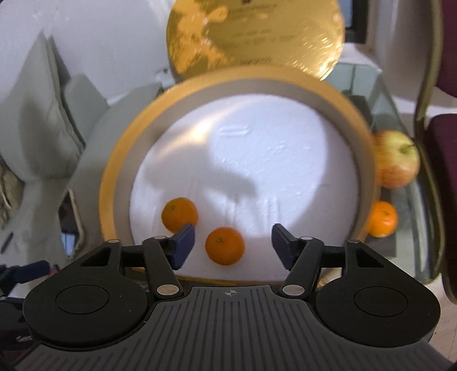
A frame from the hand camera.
Question: Scanning this photo from bottom to top, which do you reach first, the tangerine at column 224, row 245 or the apple?
Answer: the tangerine

Question: To push the tangerine at column 224, row 245 away from the phone, should I put my hand on the right or left side of the tangerine at column 224, row 245, as seen from the camera?
Answer: left

Question: With +z pointing forward from the camera, does the apple have the greater z coordinate compared with the phone?
Answer: no

Question: Scanning the image left to right, which of the phone or the apple would the arm reach last?
Answer: the apple

Question: If this image were projected onto a thin translucent screen, which side of the tangerine at column 224, row 245 would the apple seem to be on, left or right, to someone standing behind the screen?
Answer: left

